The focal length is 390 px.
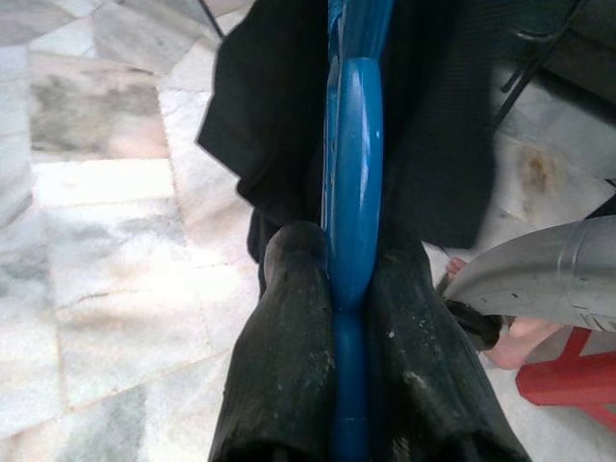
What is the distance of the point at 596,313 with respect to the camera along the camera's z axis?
12.80 inches

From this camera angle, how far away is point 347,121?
0.224 ft

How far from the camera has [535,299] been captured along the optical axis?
1.217 feet

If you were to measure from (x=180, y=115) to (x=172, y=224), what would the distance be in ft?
1.023

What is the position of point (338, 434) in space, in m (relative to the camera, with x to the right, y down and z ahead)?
(0.004, 0.034, 0.066)

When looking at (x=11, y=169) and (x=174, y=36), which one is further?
(x=174, y=36)

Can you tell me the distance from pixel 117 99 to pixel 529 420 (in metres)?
1.228

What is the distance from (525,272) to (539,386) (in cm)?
55.7

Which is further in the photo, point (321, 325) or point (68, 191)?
point (68, 191)

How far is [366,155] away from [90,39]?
50.83 inches

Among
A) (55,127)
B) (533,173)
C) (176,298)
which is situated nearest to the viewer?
(176,298)

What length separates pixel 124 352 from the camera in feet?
2.429

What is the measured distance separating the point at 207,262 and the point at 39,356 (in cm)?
35.3

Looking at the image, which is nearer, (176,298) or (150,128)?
(176,298)

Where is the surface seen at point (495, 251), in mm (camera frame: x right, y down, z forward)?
(197, 19, 417)

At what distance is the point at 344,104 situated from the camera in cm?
6.9

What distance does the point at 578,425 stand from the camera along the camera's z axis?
828 mm

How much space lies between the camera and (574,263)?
32.3 centimetres

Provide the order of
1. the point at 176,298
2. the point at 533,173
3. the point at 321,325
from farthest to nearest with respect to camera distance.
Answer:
the point at 533,173, the point at 176,298, the point at 321,325

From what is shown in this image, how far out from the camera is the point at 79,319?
2.485 feet

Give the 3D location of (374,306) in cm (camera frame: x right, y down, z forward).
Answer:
(1.1, 1.3, 6.8)

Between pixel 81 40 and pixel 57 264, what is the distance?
0.663 metres

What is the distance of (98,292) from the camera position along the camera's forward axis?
0.783m
